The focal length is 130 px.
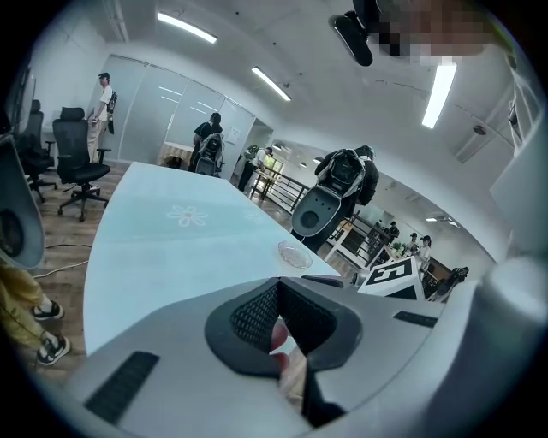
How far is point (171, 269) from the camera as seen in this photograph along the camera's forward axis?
0.792 ft

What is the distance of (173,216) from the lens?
1.296 feet

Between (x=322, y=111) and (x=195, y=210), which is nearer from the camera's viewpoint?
(x=195, y=210)

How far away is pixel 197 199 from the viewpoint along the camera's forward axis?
585mm

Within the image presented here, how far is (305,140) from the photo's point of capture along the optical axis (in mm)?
3490

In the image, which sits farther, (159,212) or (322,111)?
(322,111)

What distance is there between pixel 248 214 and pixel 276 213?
262.8cm

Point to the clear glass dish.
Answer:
[294,254]

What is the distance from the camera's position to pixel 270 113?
3470 millimetres

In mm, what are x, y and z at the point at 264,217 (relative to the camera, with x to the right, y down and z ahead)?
(-70, 3, 770)

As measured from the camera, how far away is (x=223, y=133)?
299.9cm

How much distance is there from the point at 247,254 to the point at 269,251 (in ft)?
0.339

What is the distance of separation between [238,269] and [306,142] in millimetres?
4060

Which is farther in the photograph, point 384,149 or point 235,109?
point 235,109

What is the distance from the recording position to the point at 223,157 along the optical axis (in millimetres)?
3369

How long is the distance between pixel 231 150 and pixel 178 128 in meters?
1.547

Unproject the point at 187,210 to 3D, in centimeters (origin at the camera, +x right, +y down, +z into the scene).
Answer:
(-36.5, -2.9, 47.2)

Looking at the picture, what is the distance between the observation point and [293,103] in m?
3.544
